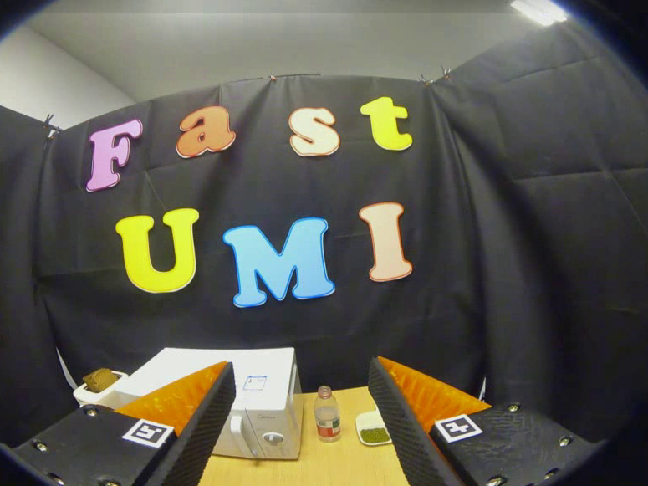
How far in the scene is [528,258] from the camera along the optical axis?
0.641m

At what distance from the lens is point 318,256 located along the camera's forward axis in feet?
2.593

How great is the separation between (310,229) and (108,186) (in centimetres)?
73.2

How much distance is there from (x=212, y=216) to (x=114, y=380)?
0.647m

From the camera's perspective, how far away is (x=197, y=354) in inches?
22.86

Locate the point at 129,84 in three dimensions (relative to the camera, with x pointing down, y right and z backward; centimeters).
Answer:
(-167.8, -168.6, -150.8)

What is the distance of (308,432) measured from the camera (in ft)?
1.747

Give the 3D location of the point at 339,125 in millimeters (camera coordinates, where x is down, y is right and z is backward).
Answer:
(-458, 60, -839)

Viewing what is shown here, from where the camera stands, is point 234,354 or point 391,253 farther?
point 391,253

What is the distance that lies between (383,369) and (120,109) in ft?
4.008

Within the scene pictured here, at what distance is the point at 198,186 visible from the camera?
747 millimetres

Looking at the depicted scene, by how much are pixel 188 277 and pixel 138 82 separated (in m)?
2.309

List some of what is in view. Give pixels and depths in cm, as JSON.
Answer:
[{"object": "microwave", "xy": [264, 416], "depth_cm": 38.2}, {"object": "food bowl", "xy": [99, 381], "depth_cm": 43.9}, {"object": "small bottle", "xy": [327, 416], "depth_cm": 47.2}]

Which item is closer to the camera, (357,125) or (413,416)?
(413,416)

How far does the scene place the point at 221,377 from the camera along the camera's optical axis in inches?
4.53

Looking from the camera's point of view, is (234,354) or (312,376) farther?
(312,376)

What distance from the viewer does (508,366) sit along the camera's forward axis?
1.946ft

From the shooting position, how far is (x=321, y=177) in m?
0.811
